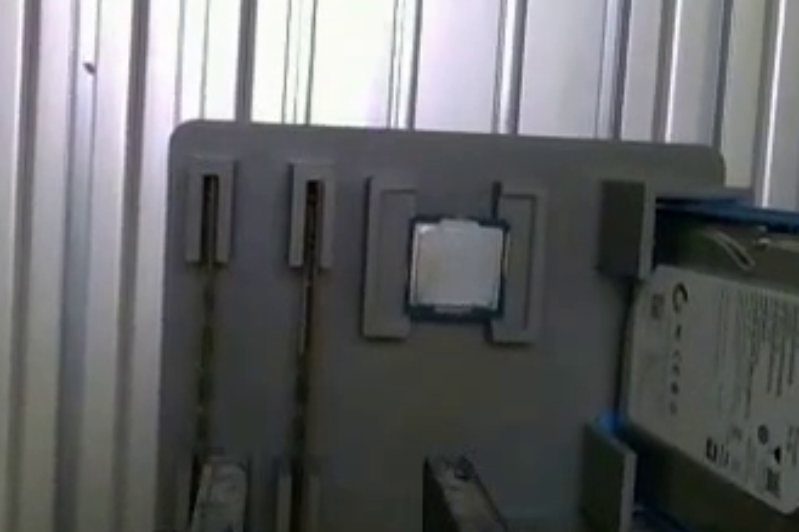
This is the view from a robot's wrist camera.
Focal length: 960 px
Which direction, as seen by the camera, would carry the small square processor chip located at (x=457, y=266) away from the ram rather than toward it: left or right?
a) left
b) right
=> b
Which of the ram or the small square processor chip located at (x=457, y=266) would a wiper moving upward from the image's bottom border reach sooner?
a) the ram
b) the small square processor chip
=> a
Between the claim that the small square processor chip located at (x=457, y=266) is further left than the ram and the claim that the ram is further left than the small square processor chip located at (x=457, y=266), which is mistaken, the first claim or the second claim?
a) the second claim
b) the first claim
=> b
